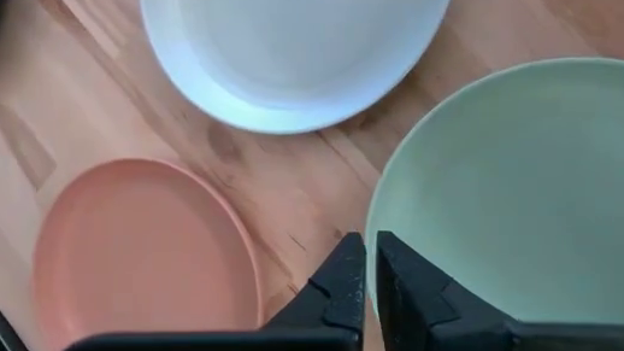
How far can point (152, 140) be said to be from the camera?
294mm

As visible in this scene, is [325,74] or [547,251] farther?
[325,74]

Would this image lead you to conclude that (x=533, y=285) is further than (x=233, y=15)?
No

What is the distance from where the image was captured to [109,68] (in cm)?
30.3

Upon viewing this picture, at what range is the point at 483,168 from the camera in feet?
0.72

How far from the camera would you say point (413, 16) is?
0.729ft

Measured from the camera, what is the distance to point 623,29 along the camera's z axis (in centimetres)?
20.2

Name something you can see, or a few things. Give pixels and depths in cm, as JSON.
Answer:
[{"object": "pale grey plate", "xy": [289, 37], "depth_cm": 25.9}, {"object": "terracotta plate", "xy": [137, 255], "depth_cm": 29.9}]

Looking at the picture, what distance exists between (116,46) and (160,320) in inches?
8.17

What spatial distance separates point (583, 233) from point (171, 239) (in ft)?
0.88

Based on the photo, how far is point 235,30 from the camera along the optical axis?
0.27 meters

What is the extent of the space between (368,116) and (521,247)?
12.0 centimetres

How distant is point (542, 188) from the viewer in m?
0.21

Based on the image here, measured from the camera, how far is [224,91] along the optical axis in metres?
0.26

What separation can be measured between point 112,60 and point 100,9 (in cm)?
4.1

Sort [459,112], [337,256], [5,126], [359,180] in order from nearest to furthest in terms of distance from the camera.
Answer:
1. [337,256]
2. [459,112]
3. [359,180]
4. [5,126]

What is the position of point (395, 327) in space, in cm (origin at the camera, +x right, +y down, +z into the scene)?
(1.7, 3.1, 7.9)

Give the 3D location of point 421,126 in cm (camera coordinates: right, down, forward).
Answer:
(6.0, -2.7, 21.1)
